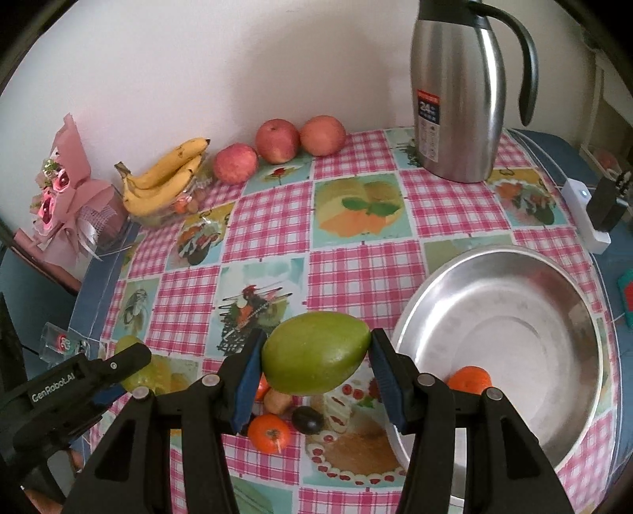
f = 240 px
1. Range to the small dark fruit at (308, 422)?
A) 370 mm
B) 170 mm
B
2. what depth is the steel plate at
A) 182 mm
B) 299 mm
A
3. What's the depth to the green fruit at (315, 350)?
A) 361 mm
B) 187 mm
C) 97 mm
C
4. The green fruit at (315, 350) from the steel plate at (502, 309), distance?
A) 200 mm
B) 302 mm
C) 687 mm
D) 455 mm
A
